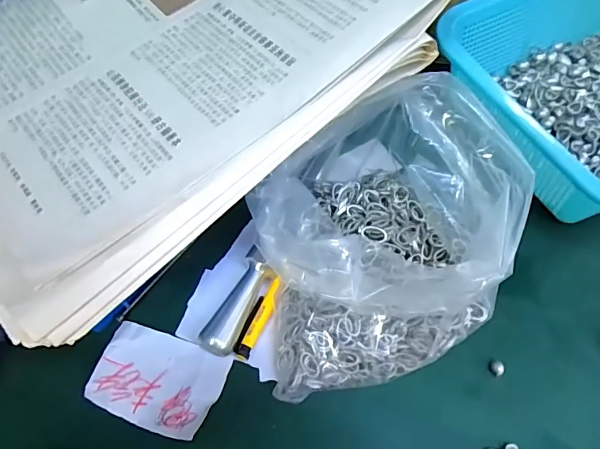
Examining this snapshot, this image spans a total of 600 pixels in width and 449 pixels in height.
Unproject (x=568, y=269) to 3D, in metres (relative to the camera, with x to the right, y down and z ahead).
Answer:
(0.186, 0.031, 0.314)

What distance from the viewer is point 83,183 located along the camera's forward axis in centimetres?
21.8

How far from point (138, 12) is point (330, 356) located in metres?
0.235

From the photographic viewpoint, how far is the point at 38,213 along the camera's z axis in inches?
8.36

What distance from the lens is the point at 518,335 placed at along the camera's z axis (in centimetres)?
29.1

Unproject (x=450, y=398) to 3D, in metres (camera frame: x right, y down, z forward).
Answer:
(0.091, 0.105, 0.274)

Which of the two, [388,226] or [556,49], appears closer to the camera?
[388,226]

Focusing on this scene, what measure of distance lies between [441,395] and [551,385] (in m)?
0.069

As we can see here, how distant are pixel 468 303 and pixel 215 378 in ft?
0.533

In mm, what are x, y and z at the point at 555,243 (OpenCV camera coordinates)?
(181, 14, 321)

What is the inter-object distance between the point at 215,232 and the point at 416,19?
183 mm

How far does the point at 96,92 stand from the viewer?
247 mm

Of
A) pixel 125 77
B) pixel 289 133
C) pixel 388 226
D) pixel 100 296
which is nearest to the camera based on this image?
pixel 100 296

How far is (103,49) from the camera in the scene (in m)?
0.260

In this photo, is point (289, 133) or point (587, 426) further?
point (587, 426)

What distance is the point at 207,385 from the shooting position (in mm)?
275

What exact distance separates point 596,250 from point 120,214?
314 mm

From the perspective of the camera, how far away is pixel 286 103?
0.231 meters

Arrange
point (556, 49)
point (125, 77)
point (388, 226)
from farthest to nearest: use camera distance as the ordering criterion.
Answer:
1. point (556, 49)
2. point (388, 226)
3. point (125, 77)

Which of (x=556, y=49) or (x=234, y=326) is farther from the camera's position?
(x=556, y=49)

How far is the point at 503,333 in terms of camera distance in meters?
0.291

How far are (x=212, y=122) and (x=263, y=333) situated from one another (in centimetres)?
13.6

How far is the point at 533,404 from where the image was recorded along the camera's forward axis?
0.894 ft
